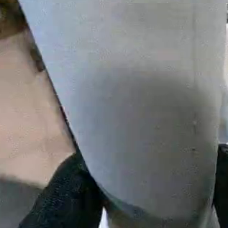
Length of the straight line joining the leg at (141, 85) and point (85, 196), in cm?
roughly 4 cm

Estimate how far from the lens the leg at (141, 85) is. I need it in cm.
roughly 6 cm

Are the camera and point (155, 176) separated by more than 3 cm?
yes

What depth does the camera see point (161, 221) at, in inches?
roughly 3 in

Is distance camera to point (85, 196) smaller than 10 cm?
yes

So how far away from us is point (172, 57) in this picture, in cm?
roughly 5 cm

